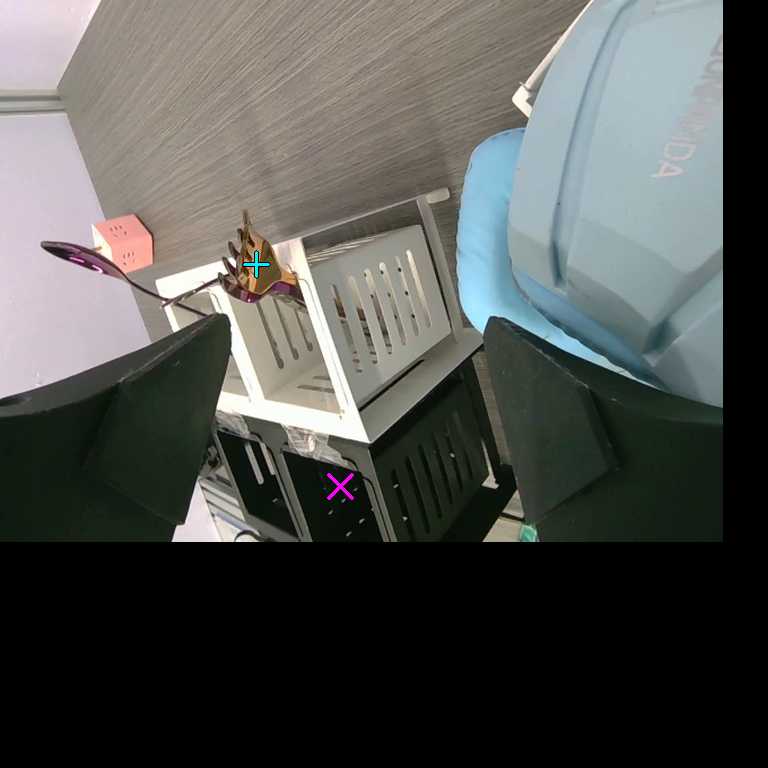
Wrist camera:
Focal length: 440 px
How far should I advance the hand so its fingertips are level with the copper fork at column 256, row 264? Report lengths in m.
~0.035 m
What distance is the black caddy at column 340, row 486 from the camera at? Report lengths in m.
~0.313 m
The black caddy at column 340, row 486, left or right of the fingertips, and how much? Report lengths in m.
Left by 0.013 m
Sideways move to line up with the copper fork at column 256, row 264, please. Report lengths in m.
Left by 0.041 m
